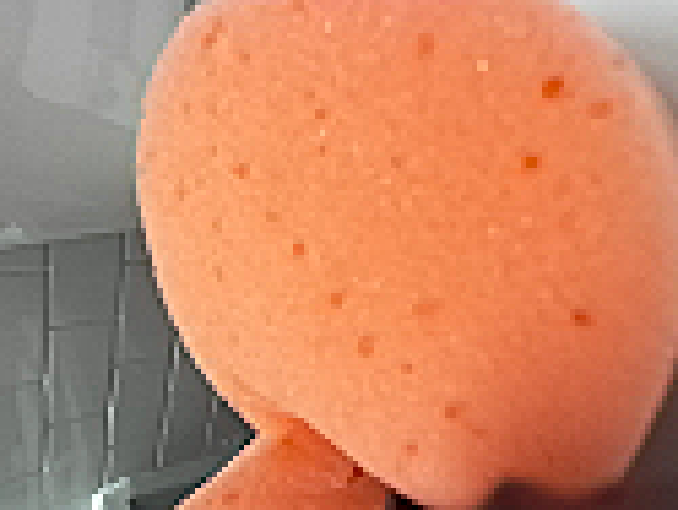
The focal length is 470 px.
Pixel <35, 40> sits 29cm from the camera.
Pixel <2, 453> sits 62cm from the camera.
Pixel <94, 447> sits 71cm from the camera.
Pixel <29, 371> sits 59cm from the camera.
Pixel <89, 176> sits 35cm from the camera.
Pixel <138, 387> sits 70cm from the camera.
